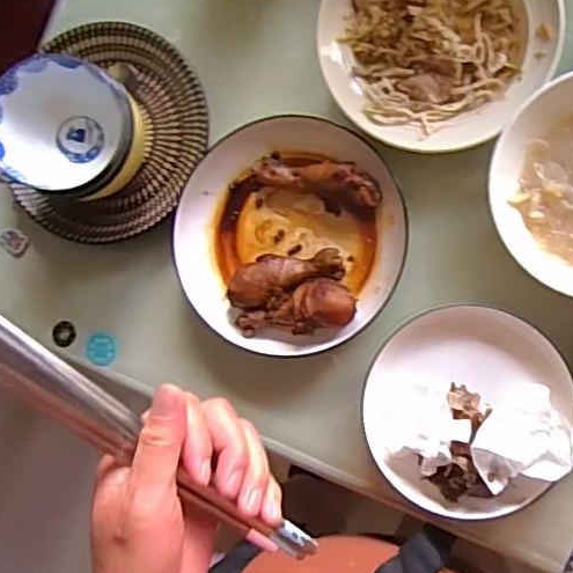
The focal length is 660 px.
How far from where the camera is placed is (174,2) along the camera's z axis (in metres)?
0.662

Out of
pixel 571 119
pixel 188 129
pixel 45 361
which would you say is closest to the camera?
pixel 45 361

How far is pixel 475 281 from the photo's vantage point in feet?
1.918

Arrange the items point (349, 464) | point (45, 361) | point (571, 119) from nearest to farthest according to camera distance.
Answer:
point (45, 361) < point (571, 119) < point (349, 464)

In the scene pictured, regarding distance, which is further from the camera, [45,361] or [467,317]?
[467,317]

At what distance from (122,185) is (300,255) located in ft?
0.582

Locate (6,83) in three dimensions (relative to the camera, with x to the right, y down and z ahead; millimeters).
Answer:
(-220, -162, 584)

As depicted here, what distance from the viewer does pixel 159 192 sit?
632 millimetres

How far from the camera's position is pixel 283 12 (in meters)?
0.632

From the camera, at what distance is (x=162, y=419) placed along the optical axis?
0.338 m

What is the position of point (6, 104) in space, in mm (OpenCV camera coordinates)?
(-223, -147, 590)

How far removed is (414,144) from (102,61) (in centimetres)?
30.0

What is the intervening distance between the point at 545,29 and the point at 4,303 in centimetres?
56.0

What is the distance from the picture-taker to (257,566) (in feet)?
1.592

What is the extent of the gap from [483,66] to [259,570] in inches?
17.35

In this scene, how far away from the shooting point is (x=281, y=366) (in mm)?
601

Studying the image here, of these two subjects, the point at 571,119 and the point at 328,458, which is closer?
the point at 571,119

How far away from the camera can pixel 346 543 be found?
1.679 ft

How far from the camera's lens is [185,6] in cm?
65.8

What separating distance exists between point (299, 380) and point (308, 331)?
6.1 centimetres

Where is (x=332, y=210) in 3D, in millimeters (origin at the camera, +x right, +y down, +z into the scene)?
(43, -67, 583)

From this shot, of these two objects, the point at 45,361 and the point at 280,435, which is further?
the point at 280,435

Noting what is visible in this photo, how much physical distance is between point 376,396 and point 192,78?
33.3 cm
